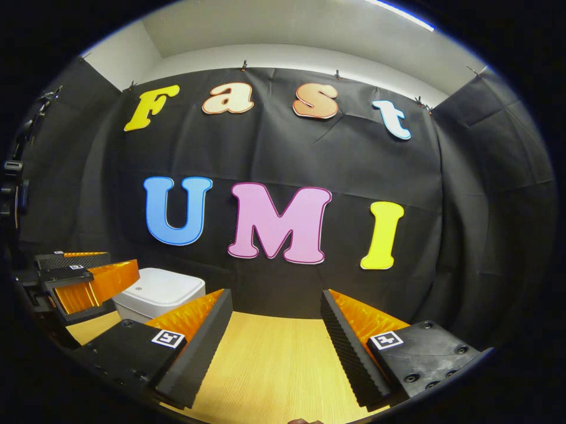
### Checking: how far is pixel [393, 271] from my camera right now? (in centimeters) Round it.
64 cm

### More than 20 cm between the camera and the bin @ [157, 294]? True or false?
true

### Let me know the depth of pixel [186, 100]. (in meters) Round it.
0.60 m

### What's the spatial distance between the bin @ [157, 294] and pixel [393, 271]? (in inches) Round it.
32 in

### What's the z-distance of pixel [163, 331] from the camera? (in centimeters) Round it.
6 cm

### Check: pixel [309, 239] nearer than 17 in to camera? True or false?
false

